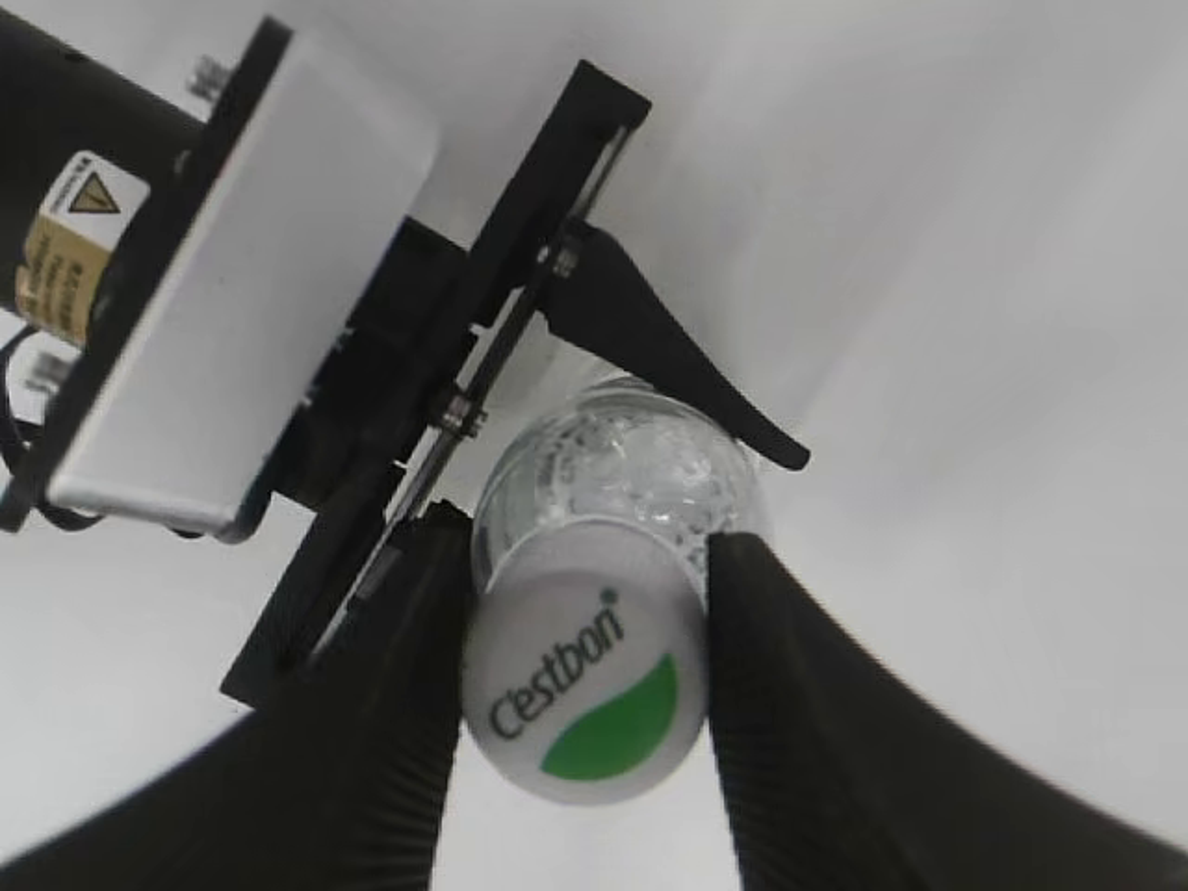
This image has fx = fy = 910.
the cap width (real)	2.6 cm
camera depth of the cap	9.7 cm
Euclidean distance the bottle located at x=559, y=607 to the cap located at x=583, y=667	0.7 cm
